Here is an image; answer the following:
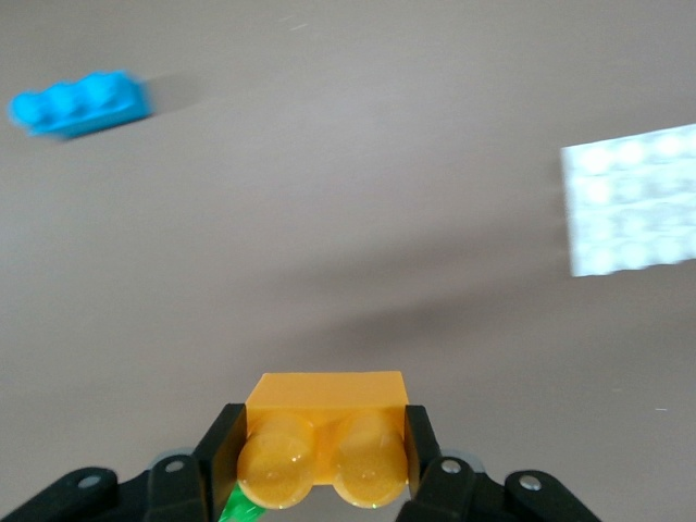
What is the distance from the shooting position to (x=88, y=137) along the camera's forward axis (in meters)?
0.411

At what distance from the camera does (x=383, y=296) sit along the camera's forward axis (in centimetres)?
43.1

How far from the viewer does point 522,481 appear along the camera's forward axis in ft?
0.343

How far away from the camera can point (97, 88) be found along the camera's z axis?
351mm

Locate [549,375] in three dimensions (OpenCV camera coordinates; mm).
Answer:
(209, 116, 441)

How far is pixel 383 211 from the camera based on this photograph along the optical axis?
415 millimetres

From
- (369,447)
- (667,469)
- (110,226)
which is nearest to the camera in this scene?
(369,447)

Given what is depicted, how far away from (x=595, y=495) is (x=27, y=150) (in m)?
0.703

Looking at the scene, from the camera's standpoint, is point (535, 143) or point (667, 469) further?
point (667, 469)

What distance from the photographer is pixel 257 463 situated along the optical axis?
0.440 ft

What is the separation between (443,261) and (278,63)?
0.806 ft

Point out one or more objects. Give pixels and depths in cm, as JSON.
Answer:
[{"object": "blue three-stud brick", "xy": [77, 102], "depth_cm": 35.6}, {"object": "yellow block", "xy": [323, 440], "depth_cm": 14.7}]

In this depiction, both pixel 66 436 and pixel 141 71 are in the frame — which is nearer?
pixel 141 71

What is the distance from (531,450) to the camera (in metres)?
0.459

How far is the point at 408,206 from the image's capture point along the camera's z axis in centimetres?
41.3

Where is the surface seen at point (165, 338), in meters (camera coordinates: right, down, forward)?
(-0.198, 0.078, 0.448)

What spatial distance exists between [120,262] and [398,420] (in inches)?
15.22

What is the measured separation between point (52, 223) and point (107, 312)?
0.106 meters
